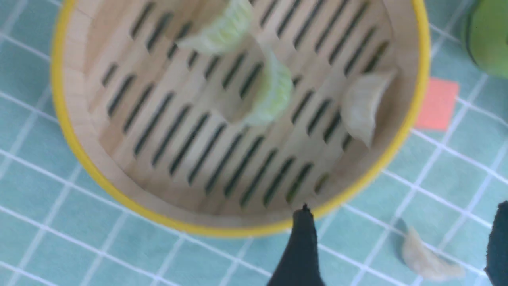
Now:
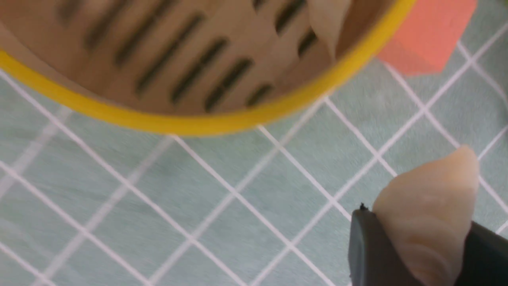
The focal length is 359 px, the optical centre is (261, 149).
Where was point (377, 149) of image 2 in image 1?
[413, 182]
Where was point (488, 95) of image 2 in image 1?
[488, 121]
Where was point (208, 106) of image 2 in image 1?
[289, 198]
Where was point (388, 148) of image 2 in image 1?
[422, 179]
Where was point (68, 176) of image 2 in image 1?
[197, 268]
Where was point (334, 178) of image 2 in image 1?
[387, 214]
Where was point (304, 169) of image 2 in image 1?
[363, 214]
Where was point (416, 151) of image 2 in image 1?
[444, 177]
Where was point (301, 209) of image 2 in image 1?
[368, 244]
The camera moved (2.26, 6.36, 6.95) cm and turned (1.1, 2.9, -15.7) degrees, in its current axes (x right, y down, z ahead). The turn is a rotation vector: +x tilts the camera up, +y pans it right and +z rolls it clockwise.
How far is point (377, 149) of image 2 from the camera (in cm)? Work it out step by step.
Same point in image 1: (413, 182)
Lens distortion: small
With the camera's turn undone = (413, 182) rotated by (-1.1, -2.9, 15.7) degrees = (377, 225)
Disparity in y = 225 - 149 = 76 px
Pixels from centre = 225 - 149 = 76 px
Depth = (focal length · move down - pixels from centre · move ahead) / disparity = (359 · 6.36 - 76 · 6.95) / 76 = (2283.24 - 528.2) / 76 = 1755.04 / 76 = 23.1 cm
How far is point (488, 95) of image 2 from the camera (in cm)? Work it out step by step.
Same point in image 1: (488, 121)
Lens distortion: small
With the camera's turn undone = (488, 121) rotated by (-1.1, -2.9, 15.7) degrees = (462, 187)
Disparity in y = 187 - 95 = 92 px
Pixels from centre = 187 - 149 = 38 px
Depth = (focal length · move down - pixels from centre · move ahead) / disparity = (359 · 6.36 - 38 · 6.95) / 92 = (2283.24 - 264.1) / 92 = 2019.14 / 92 = 21.9 cm
